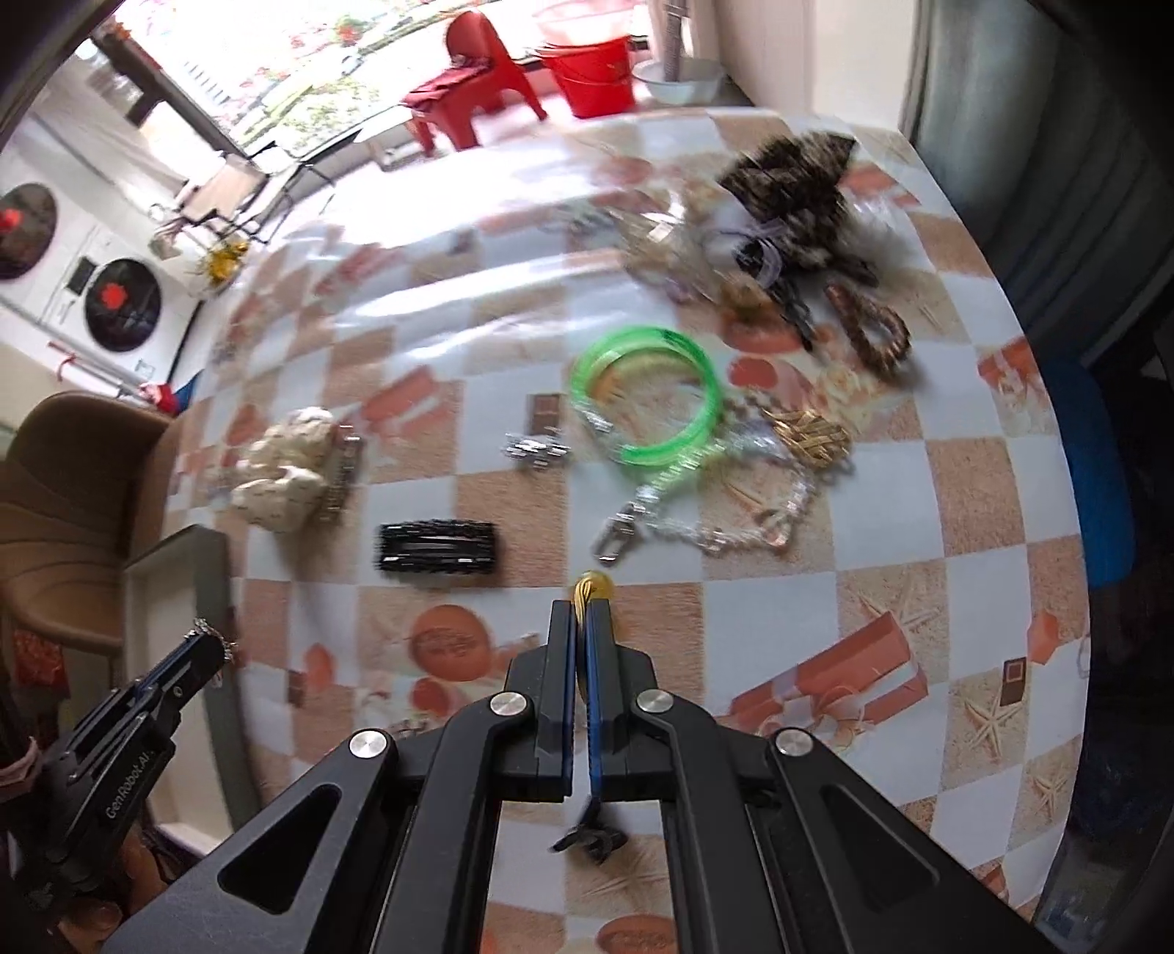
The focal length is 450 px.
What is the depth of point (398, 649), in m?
0.234
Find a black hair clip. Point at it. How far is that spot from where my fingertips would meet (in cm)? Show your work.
Where the fingertips would meet: pixel (579, 626), depth ≈ 12.9 cm
Black hair clip: pixel (422, 544), depth ≈ 23.9 cm
Ahead = object depth − fingertip depth = 23.9 − 12.9 = 11.0 cm
Right of the fingertips ≈ -8.6 cm
Down from the fingertips ≈ -1.3 cm
Total distance = √(ahead² + right² + down²) = √(11.0² + (-8.6)² + (-1.3)²) = 14.0 cm
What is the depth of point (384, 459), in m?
0.271
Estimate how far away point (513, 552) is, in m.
0.232
